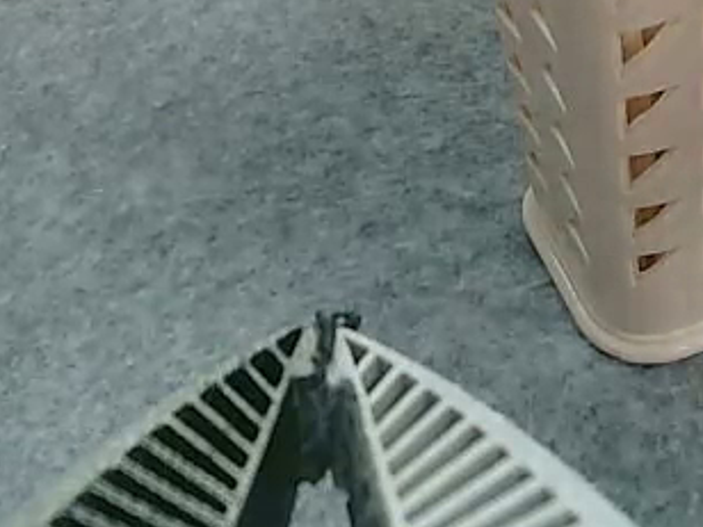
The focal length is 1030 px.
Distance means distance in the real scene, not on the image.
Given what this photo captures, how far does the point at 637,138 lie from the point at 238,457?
0.122 meters

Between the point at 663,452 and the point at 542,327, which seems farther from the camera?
the point at 542,327

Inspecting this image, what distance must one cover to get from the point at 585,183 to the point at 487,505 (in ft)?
0.440

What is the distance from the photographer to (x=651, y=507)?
0.229 m

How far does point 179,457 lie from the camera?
0.105m

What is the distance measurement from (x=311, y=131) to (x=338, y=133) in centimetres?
1.0

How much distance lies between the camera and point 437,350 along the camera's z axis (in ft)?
0.888

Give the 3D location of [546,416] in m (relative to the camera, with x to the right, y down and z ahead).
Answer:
(0.047, 0.036, 0.250)

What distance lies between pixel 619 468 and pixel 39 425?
154mm

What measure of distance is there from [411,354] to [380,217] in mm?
53

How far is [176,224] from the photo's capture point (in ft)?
1.078

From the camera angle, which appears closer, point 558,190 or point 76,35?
point 558,190

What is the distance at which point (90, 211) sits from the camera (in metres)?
0.344

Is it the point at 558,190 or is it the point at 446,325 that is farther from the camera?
the point at 446,325

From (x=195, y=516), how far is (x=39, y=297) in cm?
23.8

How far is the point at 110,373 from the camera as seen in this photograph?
0.294 m

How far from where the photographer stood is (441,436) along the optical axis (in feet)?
0.354

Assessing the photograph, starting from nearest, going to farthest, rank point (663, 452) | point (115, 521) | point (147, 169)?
point (115, 521)
point (663, 452)
point (147, 169)

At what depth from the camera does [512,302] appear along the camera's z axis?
0.275 meters

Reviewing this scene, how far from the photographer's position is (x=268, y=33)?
0.389 m

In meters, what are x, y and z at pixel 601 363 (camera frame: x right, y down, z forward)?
(0.061, 0.024, 0.256)

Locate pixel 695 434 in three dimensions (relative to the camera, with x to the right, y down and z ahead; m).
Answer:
(0.078, 0.038, 0.237)

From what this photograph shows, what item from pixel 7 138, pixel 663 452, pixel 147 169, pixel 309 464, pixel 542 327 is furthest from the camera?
pixel 7 138
